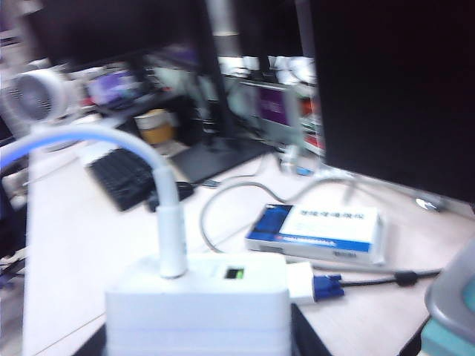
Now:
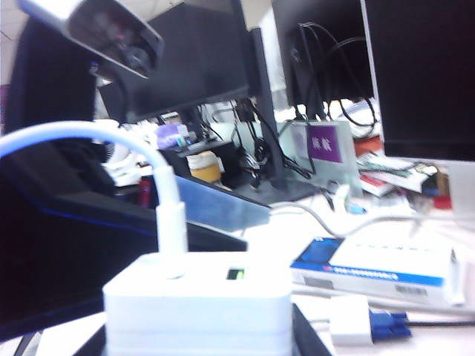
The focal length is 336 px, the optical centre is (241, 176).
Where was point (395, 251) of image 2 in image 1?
[333, 218]
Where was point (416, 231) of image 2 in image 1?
[351, 192]
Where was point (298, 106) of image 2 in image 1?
[246, 57]
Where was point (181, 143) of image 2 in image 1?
[125, 96]
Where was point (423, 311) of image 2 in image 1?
[353, 270]
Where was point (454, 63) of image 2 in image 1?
[377, 105]
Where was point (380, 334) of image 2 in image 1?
[320, 295]
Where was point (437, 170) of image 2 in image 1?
hidden
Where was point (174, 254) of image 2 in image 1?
moved
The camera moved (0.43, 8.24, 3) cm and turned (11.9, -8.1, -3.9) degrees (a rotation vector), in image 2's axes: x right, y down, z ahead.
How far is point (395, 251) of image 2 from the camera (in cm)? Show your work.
In image 1: (333, 218)
Lens distortion: small
Corrected for the turn = (333, 218) rotated by (-11.9, 8.1, 3.9) degrees = (387, 305)
Shift in y = 305 - 251 = 54 px
Pixels from centre = 305 - 176 = 129 px
Depth = (focal length × move down - pixels from centre × move ahead) / shift = (336 × 8.24 - 129 × 3) / 54 = (2768.64 - 387) / 54 = 2381.64 / 54 = 44.1 cm
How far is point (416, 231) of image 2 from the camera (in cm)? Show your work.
In image 1: (351, 192)
Lens distortion: small
Corrected for the turn = (351, 192) rotated by (-11.9, 8.1, 3.9) degrees = (408, 277)
Shift in y = 277 - 231 = 46 px
Pixels from centre = 277 - 176 = 101 px
Depth = (focal length × move down - pixels from centre × move ahead) / shift = (336 × 8.24 - 101 × 3) / 46 = (2768.64 - 303) / 46 = 2465.64 / 46 = 53.6 cm
